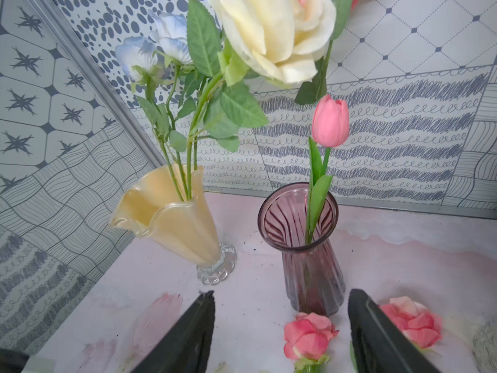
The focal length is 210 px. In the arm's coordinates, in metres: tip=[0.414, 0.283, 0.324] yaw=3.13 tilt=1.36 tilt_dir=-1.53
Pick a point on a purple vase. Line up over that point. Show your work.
Purple vase: pixel (310, 267)
Going straight down, the gripper lands: below the picture
Error right in the picture ~ 0.003 m
Error up in the picture ~ 0.103 m
Picture right, in the arm's axes = (cos(yaw), sin(yaw)) = (cos(3.13), sin(3.13)) = (-1.000, 0.012)
Picture up, in the arm's axes = (-sin(yaw), cos(yaw)) = (-0.012, -1.000)
Move = error right * picture right + error up * picture up = 0.003 * (-1.000, 0.012) + 0.103 * (-0.012, -1.000) = (-0.004, -0.103) m
Goal = tip + move = (0.414, 0.283) + (-0.004, -0.103) = (0.410, 0.180) m
Length of the move = sqrt((-0.004)**2 + (-0.103)**2) = 0.103 m
Already lined up (within 0.02 m)? 0.103 >= 0.02, so no
